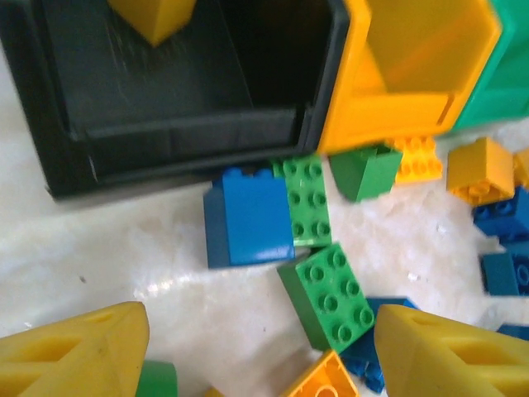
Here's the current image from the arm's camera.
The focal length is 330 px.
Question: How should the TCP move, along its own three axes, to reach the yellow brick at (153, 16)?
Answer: In the gripper's frame, the offset from the fingertips to the yellow brick at (153, 16) is 5.4 cm left, 8.4 cm up and 11.4 cm forward.

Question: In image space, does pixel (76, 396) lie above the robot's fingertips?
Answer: Nope.

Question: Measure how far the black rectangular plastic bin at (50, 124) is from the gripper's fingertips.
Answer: The gap from the gripper tips to the black rectangular plastic bin at (50, 124) is around 8.8 cm.

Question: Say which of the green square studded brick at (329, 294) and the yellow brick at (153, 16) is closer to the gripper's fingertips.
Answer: Between the green square studded brick at (329, 294) and the yellow brick at (153, 16), the closer to the fingers is the green square studded brick.

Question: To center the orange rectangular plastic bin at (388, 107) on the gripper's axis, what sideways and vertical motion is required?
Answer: The sideways and vertical offset from the gripper's axis to the orange rectangular plastic bin at (388, 107) is 7.1 cm right and 3.9 cm up.

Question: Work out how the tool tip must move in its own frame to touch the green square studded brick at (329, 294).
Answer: The TCP reaches the green square studded brick at (329, 294) after a tool-frame translation of 3.3 cm right, 3.9 cm down and 5.5 cm forward.

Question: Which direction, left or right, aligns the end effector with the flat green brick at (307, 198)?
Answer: Relative to the end effector, the flat green brick at (307, 198) falls on the right.

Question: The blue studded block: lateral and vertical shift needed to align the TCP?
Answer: Before approaching the blue studded block, the arm must first move 0.6 cm left and 0.3 cm up.

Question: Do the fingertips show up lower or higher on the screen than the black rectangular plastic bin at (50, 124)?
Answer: The fingertips are lower in the image.

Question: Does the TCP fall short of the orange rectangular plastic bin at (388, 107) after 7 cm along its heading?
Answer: Yep

